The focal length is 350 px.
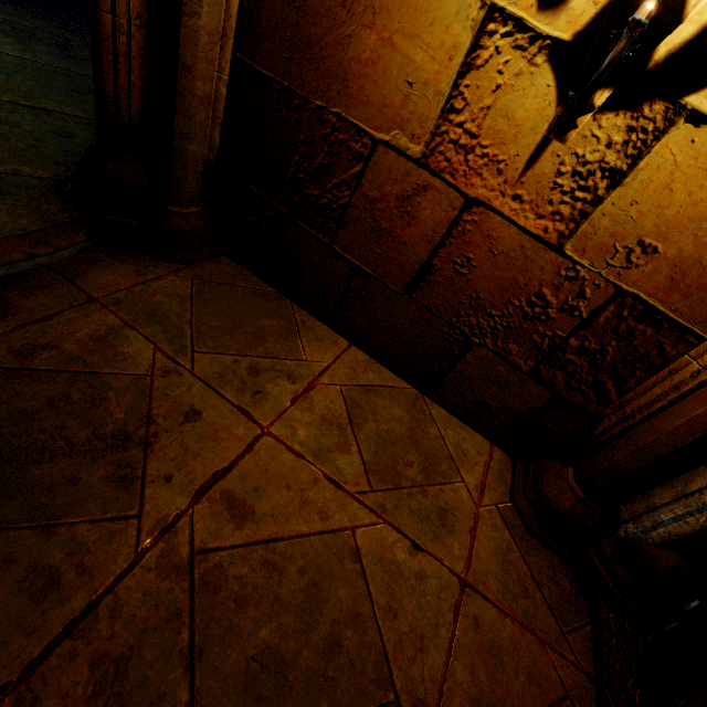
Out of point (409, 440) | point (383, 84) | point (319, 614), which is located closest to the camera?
point (319, 614)

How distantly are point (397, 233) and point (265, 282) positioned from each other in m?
1.06

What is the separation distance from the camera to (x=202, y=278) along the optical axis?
2291 mm

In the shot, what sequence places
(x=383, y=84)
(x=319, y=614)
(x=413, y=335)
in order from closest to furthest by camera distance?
(x=319, y=614) < (x=383, y=84) < (x=413, y=335)

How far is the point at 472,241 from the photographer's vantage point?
178cm

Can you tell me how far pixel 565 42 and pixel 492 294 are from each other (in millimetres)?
1008

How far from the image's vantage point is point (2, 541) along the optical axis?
1.10m

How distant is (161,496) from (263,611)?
0.56m

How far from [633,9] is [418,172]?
0.88 metres

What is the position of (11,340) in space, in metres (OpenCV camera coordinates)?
(-1.48, -0.06, 1.53)

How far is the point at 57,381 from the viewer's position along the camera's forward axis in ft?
4.90

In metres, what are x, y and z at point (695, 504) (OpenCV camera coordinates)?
(1.50, 0.66, 1.55)

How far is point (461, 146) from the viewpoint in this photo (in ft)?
5.29

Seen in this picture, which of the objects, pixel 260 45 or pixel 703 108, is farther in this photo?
pixel 260 45

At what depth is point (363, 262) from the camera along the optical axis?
2.10 m

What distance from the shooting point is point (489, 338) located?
1982 millimetres

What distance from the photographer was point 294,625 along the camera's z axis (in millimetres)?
1244

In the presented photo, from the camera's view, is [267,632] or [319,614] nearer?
[267,632]

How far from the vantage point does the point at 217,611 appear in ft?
3.90

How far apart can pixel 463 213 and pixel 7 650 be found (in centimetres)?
224

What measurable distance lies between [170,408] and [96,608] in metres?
0.75

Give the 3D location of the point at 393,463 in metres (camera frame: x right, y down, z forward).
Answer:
(0.22, 0.59, 1.89)

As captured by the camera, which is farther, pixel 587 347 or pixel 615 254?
pixel 587 347
